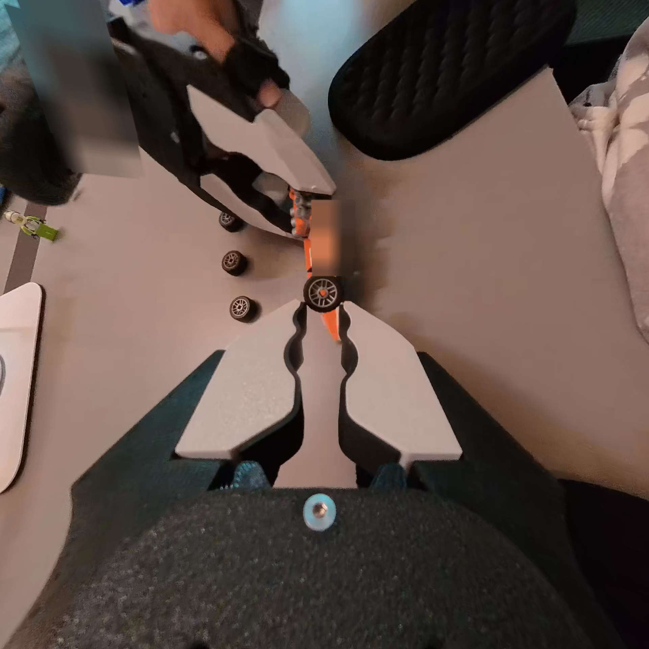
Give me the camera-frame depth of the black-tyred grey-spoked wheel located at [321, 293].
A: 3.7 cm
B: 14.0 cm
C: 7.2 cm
B
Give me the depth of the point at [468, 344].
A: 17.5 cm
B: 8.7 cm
A
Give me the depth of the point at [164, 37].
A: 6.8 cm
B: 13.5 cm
B
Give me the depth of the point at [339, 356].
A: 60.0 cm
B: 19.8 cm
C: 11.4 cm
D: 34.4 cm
B
